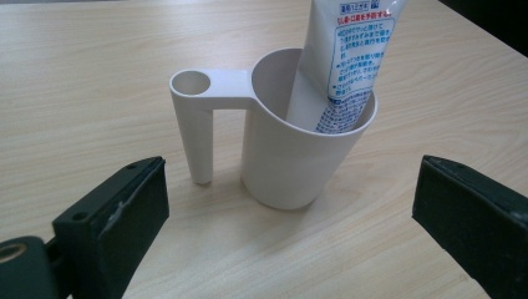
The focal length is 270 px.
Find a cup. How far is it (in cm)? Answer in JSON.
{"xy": [292, 156], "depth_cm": 15.5}
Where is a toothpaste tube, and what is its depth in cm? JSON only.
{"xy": [350, 26], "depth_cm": 12.2}
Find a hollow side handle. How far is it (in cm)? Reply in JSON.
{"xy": [208, 90], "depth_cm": 13.8}
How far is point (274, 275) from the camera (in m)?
0.183
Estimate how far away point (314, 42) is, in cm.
12.7
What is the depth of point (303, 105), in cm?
15.4
